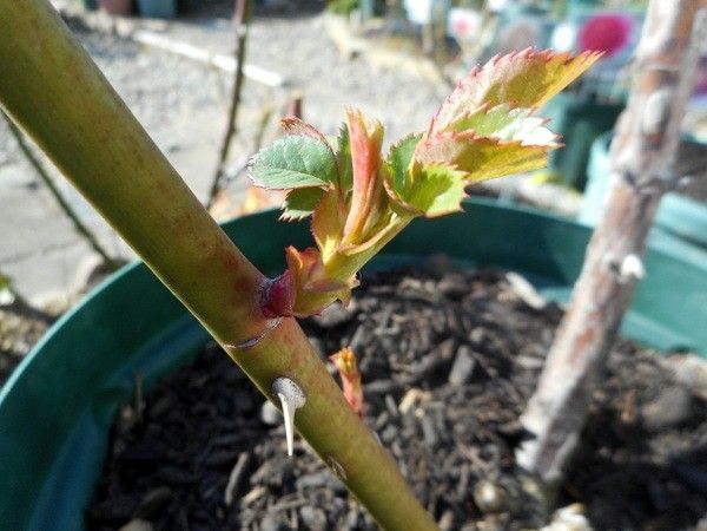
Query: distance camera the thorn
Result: I'd say 11.5 cm.
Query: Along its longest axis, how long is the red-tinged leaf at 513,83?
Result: It measures roughly 2.1 cm.
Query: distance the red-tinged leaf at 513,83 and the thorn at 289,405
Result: ~4.7 cm
